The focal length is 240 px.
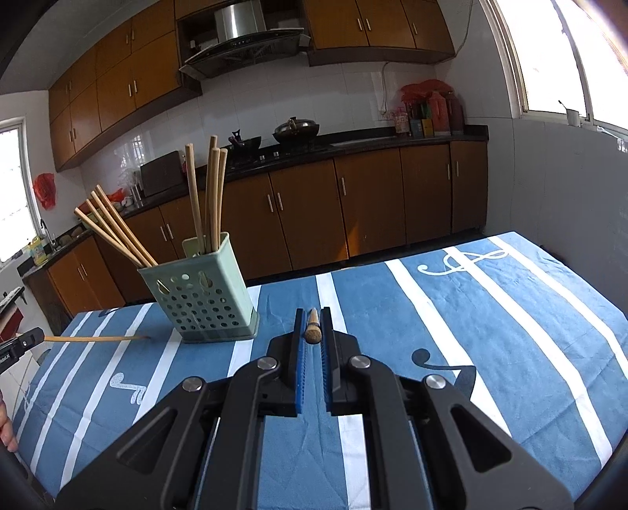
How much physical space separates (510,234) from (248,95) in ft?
6.222

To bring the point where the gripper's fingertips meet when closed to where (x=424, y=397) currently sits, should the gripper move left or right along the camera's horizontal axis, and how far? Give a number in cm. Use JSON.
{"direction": "right", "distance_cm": 3.4}

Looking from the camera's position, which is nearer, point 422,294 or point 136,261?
point 136,261

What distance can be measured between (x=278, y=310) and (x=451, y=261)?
320mm

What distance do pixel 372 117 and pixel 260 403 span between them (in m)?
2.056

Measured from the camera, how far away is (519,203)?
113.8cm

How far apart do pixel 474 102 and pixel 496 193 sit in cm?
70.6

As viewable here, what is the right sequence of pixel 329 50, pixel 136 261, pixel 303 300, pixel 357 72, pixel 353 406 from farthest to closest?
pixel 357 72, pixel 329 50, pixel 303 300, pixel 136 261, pixel 353 406

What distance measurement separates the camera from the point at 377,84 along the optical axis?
1.565 meters

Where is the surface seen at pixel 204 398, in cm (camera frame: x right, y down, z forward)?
(-3.6, 4.7, 6.3)

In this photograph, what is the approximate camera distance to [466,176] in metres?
1.378

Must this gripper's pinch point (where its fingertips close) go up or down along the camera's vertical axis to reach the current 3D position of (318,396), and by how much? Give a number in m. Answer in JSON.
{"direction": "down", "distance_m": 0.113}

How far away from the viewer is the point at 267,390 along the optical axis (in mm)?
70

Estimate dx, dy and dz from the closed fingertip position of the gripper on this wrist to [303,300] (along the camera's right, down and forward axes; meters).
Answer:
(-0.018, 0.036, 0.254)

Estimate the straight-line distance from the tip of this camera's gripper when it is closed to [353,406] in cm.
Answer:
6.6

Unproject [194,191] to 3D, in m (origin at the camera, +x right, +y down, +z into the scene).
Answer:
(-0.112, -0.060, 0.203)

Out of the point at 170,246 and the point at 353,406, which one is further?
the point at 170,246

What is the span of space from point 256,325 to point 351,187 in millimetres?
1193

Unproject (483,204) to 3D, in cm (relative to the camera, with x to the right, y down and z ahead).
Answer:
(129.1, -37.9, 148.9)

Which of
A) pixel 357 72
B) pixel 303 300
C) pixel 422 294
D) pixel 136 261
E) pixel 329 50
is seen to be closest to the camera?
pixel 136 261

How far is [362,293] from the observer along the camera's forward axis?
0.372 metres

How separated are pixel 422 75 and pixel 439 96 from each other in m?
0.493

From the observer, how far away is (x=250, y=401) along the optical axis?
0.197 ft

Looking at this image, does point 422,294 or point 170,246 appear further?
point 170,246

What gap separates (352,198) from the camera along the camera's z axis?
141.5 centimetres

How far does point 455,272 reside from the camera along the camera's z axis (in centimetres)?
36.8

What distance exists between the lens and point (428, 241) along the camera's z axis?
5.446 feet
